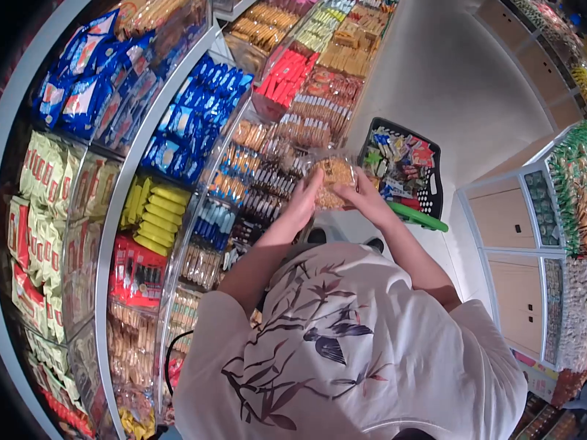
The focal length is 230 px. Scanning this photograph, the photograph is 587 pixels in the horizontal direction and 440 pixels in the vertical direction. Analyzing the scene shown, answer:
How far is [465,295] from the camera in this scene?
136.7 centimetres

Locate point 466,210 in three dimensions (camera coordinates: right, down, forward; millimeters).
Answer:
(1261, -79, 1296)

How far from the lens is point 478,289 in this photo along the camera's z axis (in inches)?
52.18

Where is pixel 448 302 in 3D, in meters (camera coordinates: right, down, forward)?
(0.279, 0.152, 0.319)

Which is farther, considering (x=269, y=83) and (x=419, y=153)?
(x=419, y=153)

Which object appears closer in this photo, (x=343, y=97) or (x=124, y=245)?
(x=124, y=245)

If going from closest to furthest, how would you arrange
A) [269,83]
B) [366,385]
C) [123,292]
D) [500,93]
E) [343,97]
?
[366,385] → [123,292] → [269,83] → [343,97] → [500,93]

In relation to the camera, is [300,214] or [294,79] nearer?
[300,214]

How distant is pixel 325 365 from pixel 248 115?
2.544 ft

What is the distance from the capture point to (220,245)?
719 millimetres

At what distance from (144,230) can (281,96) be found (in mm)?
594

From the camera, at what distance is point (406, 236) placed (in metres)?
0.365

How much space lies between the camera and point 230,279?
43.4 cm

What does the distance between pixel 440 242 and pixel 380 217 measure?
1.423 m

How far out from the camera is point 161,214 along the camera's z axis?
396mm

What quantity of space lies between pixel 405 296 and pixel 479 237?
1.669 meters

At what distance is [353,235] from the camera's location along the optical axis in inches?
55.59

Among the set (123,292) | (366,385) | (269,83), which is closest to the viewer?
(366,385)

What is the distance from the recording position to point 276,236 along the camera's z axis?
1.414 feet

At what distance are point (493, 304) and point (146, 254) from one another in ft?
7.752

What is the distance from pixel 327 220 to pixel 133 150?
125.7cm

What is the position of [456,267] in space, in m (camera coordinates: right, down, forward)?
(1.244, 0.368, 1.379)

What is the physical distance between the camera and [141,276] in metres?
0.403
